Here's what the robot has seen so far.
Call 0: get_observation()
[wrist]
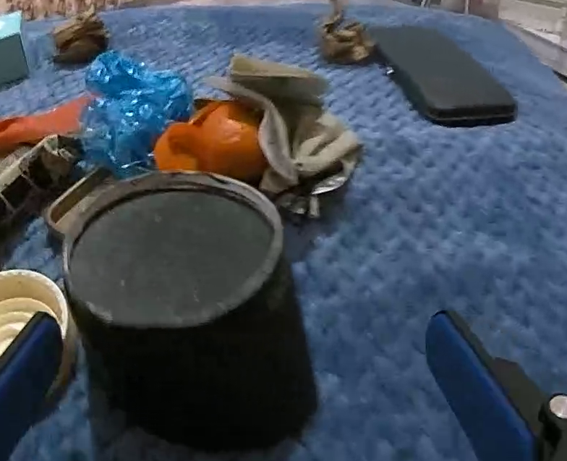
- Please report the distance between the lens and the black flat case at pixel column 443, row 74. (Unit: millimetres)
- 326 mm.
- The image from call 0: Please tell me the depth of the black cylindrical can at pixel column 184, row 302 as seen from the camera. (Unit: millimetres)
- 95 mm.
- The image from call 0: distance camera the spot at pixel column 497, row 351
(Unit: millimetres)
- 166 mm.
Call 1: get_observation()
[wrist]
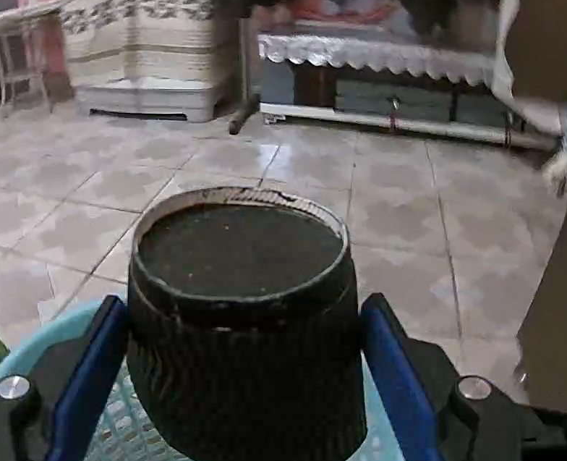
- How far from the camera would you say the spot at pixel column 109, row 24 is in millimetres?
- 1743 mm.
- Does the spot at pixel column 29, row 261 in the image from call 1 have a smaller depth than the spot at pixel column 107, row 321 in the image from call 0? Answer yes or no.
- No.
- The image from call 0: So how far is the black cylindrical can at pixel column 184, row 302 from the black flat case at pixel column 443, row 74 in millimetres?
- 309 mm.
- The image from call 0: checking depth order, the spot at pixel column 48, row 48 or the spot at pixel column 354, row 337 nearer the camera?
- The spot at pixel column 354, row 337.
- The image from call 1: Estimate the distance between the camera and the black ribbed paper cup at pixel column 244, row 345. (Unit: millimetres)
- 95 mm.
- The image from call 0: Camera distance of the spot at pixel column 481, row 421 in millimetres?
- 82 mm.
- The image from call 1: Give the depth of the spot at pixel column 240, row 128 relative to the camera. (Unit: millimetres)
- 1908 mm.
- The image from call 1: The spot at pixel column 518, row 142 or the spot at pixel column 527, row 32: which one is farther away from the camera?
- The spot at pixel column 518, row 142.
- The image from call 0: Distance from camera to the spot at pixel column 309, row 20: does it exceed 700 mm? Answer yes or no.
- No.
